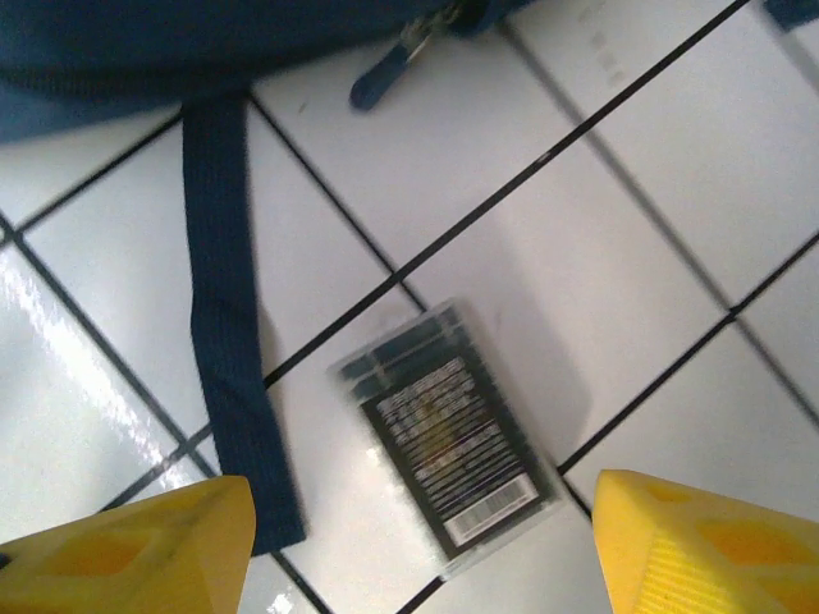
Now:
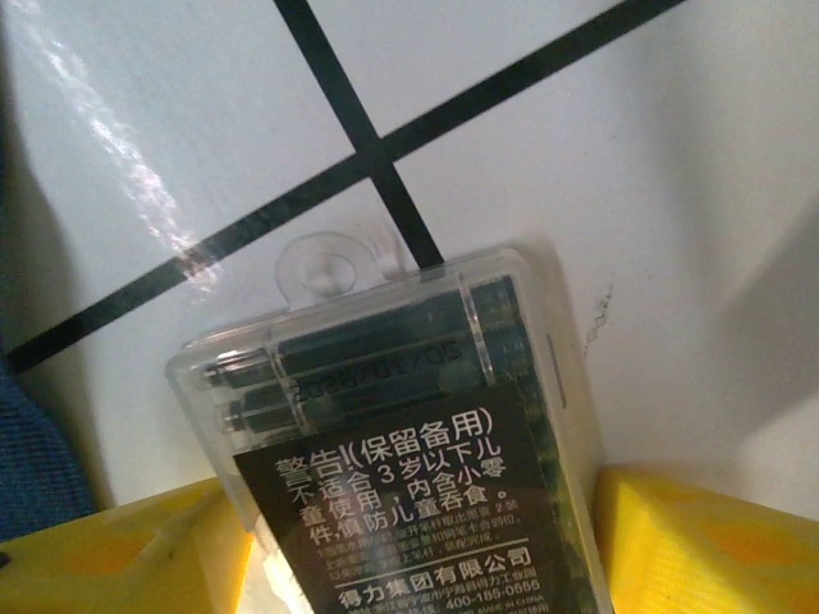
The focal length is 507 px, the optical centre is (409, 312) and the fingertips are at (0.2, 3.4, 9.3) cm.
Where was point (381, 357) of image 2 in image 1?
[414, 350]
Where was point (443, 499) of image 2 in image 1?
[452, 406]
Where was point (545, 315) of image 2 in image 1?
[473, 321]
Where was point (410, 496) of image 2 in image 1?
[437, 408]
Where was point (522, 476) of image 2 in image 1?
[483, 386]
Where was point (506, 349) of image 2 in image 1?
[460, 335]
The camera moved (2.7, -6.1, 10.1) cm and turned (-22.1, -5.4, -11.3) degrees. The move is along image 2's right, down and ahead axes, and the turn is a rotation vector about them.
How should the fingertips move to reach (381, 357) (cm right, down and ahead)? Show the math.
In image 1: (414, 350)
Lens distortion: small
Without the rotation = (414, 350) rotated by (22.1, 5.4, 11.3) degrees = (476, 155)
Parallax in y = 155 - 357 = -202 px
Pixels from centre = 155 - 312 = -157 px
Depth = (focal length * move down - pixels from centre * move ahead) / parallax = (507 * (-6.1) - (-157) * 10.1) / (-202) = (-3092.7 - (-1585.7)) / (-202) = -1507 / (-202) = 7.5 cm
Right of the camera = (x - centre x) * depth / focal length = (381 - 409) * 7.5 / 507 = -0.4 cm
Down from the camera = (y - centre y) * depth / focal length = (357 - 312) * 7.5 / 507 = 0.7 cm
From the fingertips = (right, down, depth) - fingertips = (-0.4, 0.7, 7.5) - (0.2, 3.4, 9.3) = (-0.6, -2.7, -1.8) cm
Is that point where the fingertips would close? no
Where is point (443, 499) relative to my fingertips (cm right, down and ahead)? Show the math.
In image 1: (452, 406)
Lens distortion: small
Without the rotation = (452, 406) rotated by (22.1, 5.4, 11.3) degrees = (501, 221)
Parallax in y = 221 - 499 = -278 px
Pixels from centre = 221 - 312 = -91 px
Depth = (focal length * move down - pixels from centre * move ahead) / parallax = (507 * (-6.1) - (-91) * 10.1) / (-278) = (-3092.7 - (-919.1)) / (-278) = -2173.6 / (-278) = 7.8 cm
Right of the camera = (x - centre x) * depth / focal length = (443 - 409) * 7.8 / 507 = 0.5 cm
Down from the camera = (y - centre y) * depth / focal length = (499 - 312) * 7.8 / 507 = 2.9 cm
From the fingertips = (right, down, depth) - fingertips = (0.5, 2.9, 7.8) - (0.2, 3.4, 9.3) = (0.3, -0.5, -1.5) cm
Is that point where the fingertips would close? maybe
